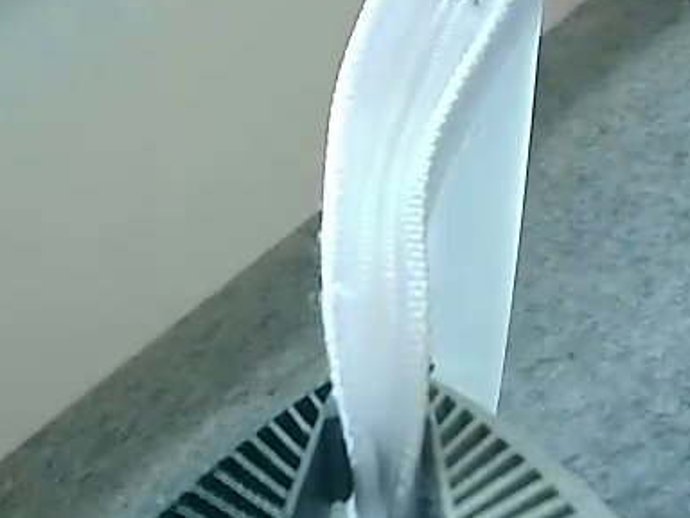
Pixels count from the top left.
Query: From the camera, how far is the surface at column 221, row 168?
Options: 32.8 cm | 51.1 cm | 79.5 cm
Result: 51.1 cm
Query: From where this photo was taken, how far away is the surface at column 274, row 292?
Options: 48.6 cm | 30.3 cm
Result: 48.6 cm
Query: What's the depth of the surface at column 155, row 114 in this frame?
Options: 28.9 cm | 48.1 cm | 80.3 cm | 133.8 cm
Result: 48.1 cm
